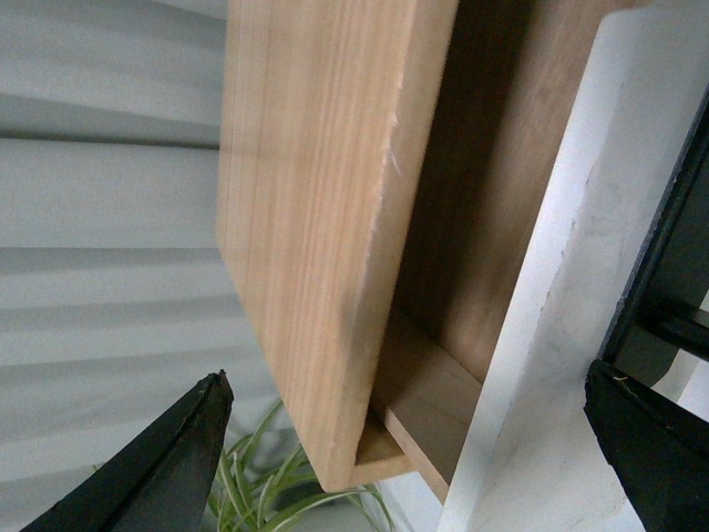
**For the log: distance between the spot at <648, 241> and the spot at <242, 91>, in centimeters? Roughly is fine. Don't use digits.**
Twenty-seven centimetres

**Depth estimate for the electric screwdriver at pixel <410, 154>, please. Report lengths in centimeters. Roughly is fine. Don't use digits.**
Not in this picture

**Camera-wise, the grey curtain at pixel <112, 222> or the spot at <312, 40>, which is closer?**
The spot at <312, 40>

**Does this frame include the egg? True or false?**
False

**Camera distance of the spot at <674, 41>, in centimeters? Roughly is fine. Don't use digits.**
Seven centimetres

